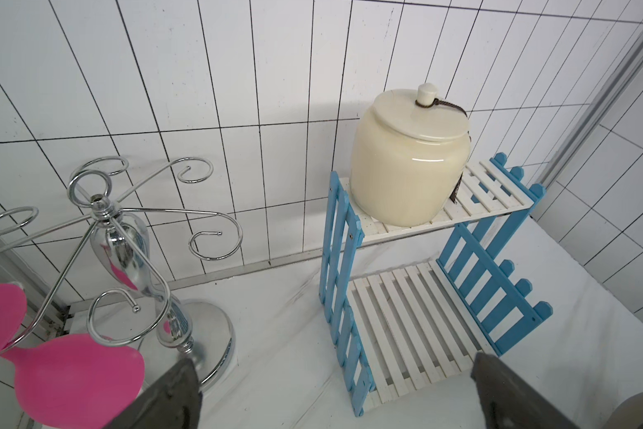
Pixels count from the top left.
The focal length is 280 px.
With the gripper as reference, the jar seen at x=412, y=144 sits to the right.
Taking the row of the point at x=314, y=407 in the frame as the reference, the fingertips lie above it.
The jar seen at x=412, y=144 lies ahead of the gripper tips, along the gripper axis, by 195mm.
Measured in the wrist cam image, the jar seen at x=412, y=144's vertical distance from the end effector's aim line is 22mm up.
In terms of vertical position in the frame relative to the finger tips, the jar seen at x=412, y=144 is further up.
